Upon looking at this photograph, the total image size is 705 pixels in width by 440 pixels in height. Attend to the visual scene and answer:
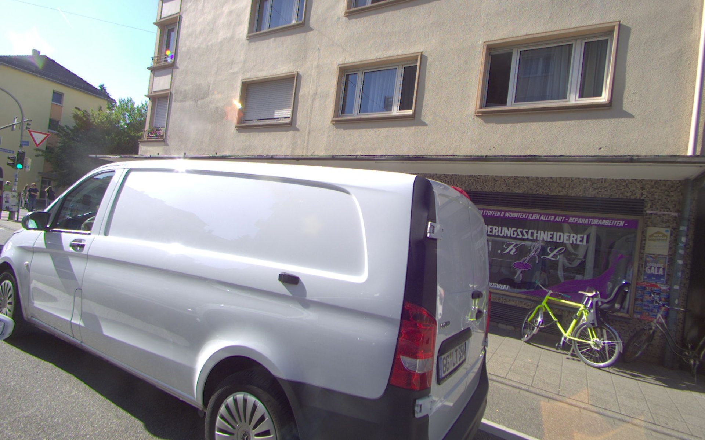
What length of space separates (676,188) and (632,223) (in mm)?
806

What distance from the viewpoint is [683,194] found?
581 cm

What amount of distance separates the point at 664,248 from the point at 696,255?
0.43 meters

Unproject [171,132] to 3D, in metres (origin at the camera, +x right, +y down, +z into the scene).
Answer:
(-6.60, -3.39, 13.13)

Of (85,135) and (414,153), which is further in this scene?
(85,135)

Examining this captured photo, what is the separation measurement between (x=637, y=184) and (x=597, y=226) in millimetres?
909

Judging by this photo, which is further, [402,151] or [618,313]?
[402,151]

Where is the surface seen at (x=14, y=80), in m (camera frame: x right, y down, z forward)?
(-31.99, -13.50, 34.09)

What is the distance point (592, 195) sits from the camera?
21.1 feet

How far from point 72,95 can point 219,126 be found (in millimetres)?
37786

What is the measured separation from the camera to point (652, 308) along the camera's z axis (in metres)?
5.93

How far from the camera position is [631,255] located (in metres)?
7.05

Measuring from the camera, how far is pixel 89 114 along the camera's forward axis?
129 ft

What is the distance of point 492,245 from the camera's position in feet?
9.36

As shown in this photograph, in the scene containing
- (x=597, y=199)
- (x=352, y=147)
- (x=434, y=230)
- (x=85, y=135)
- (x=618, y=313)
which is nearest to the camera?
(x=434, y=230)

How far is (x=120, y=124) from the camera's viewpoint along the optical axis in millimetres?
36069

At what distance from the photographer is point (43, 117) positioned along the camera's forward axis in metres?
36.2

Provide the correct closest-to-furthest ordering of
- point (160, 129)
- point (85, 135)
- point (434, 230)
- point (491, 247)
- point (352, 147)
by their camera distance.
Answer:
point (434, 230) → point (491, 247) → point (352, 147) → point (160, 129) → point (85, 135)

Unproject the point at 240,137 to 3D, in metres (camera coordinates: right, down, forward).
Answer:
(-3.52, -2.75, 11.24)

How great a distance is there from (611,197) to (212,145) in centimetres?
1096

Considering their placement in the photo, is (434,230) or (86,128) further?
(86,128)

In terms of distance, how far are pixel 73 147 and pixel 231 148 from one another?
2989 cm

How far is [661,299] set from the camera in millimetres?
5852
